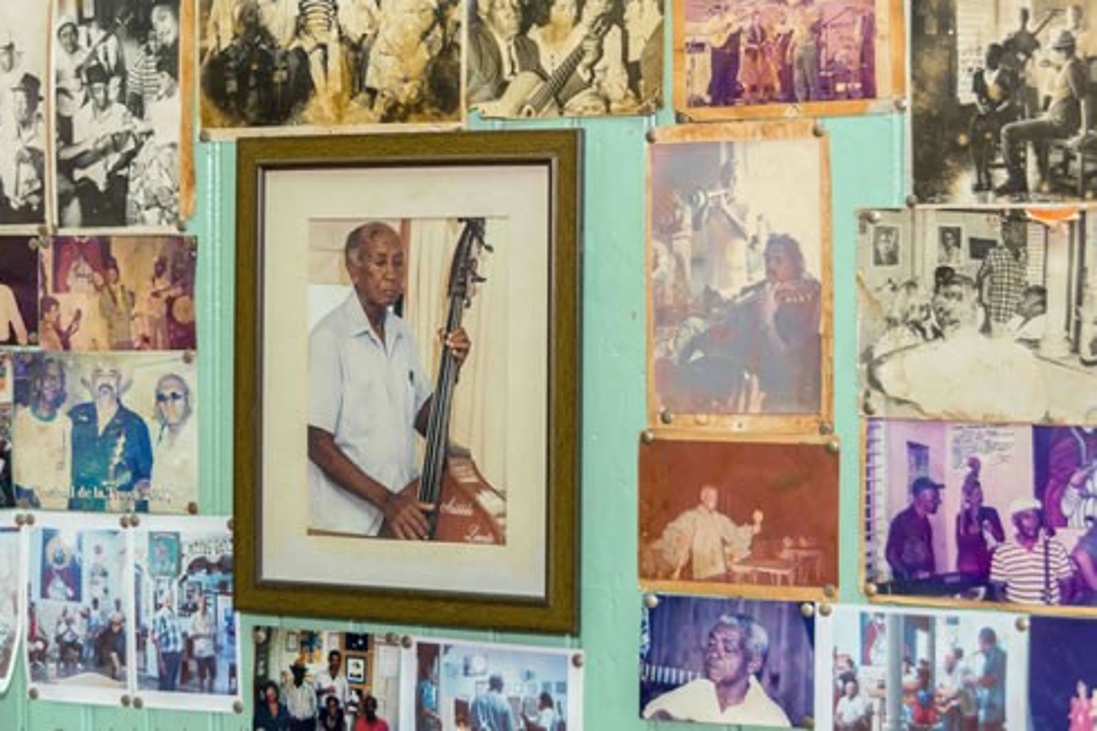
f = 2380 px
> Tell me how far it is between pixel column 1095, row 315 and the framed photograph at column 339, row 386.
0.49 metres
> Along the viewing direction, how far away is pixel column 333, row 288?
1.58 metres
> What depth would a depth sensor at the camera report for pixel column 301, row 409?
1.59 metres
